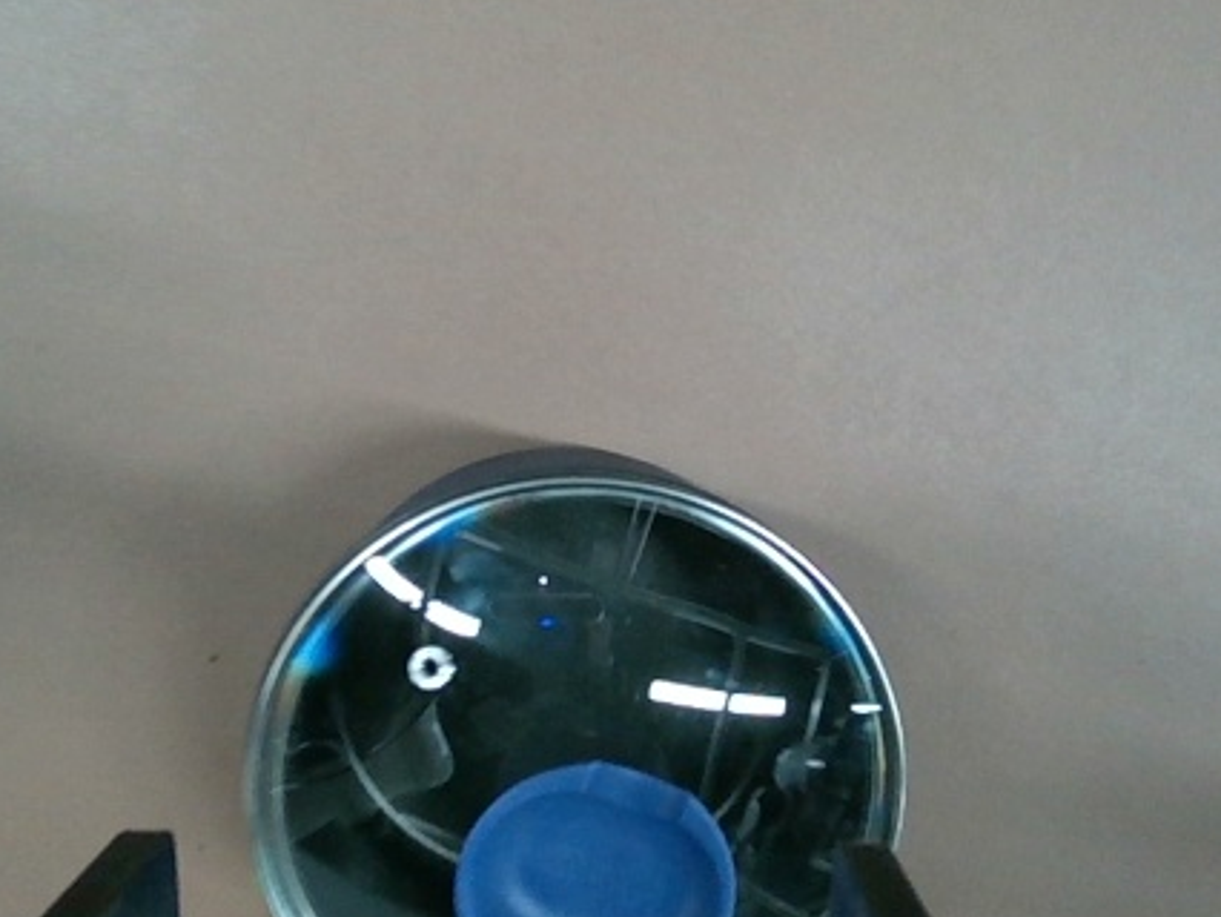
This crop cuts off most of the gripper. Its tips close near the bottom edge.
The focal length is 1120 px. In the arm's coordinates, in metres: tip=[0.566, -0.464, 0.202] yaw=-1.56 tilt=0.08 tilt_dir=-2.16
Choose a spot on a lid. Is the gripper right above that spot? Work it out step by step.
Lid: pixel (577, 732)
Going straight down, the gripper lands at: (502, 646)
Offset right in the image ≈ 0.021 m
Offset up in the image ≈ -0.029 m
Image right, in the arm's axes = (cos(yaw), sin(yaw)) = (cos(-1.56), sin(-1.56)) = (0.011, -1.000)
Image up, in the arm's axes = (-sin(yaw), cos(yaw)) = (1.000, 0.011)
Move = offset right × image right + offset up × image up = 0.021 × (0.011, -1.000) + (-0.029) × (1.000, 0.011) = (-0.029, -0.021) m
New position = tip + move = (0.566, -0.464) + (-0.029, -0.021) = (0.537, -0.485) m
Distance to move = √((-0.029)² + (-0.021)²) = 0.036 m
Lined up (within 0.02 m)? 0.036 ≥ 0.02, so no
